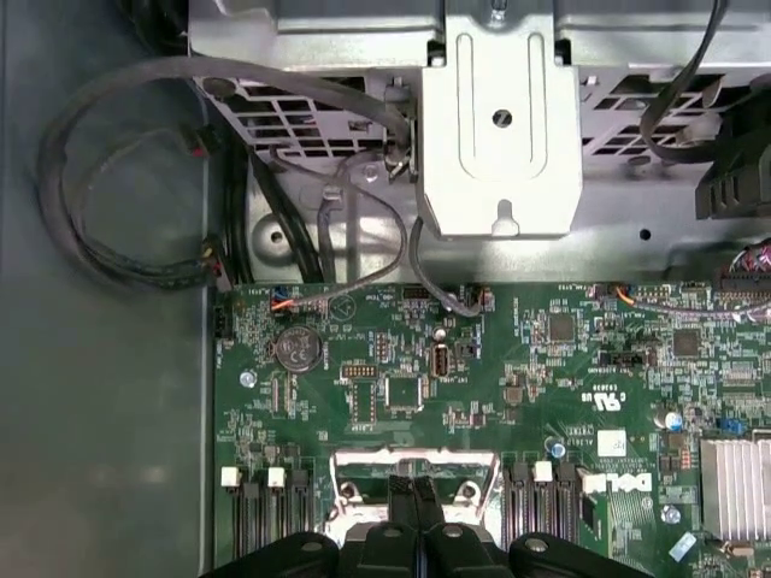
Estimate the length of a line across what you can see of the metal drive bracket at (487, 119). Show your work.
True span ≈ 4.8 cm
Edge pixels: (419, 119), (578, 119)
Apparent span = 578 - 419 = 159 px
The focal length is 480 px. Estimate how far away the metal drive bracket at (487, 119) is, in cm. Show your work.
Distance = focal length * true span / apparent span = 480 * 4.8 / 159 = 14.5 cm
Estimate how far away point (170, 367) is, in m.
0.19
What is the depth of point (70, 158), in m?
0.12
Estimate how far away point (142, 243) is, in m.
0.17
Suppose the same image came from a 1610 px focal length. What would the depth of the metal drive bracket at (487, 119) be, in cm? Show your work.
Distance = focal length * true span / apparent span = 1610 * 4.8 / 159 = 48.6 cm
